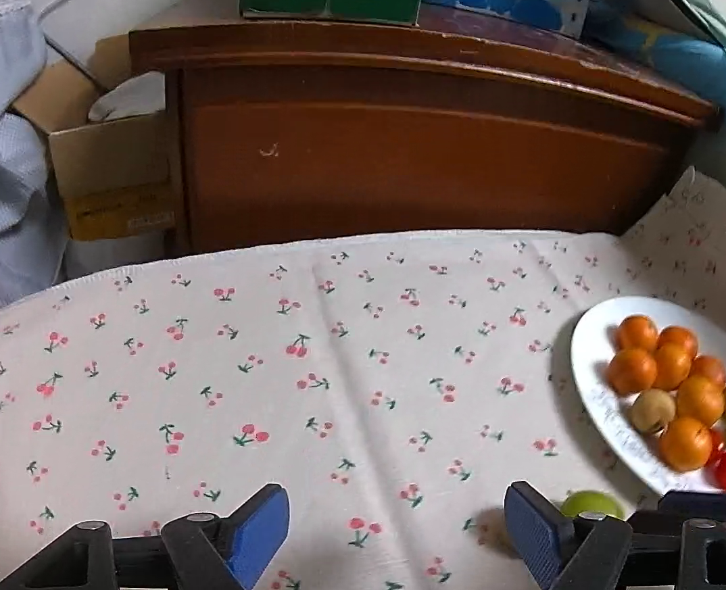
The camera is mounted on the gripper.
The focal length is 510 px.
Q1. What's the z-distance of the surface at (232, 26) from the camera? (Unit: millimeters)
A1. 279 millimeters

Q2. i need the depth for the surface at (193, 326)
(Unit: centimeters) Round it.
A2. 30 centimeters

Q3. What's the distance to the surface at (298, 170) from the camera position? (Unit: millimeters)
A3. 370 millimeters

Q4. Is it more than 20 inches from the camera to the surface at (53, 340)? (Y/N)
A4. N

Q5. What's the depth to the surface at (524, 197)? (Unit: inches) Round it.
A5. 17 inches

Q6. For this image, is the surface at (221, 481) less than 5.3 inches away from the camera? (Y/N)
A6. N

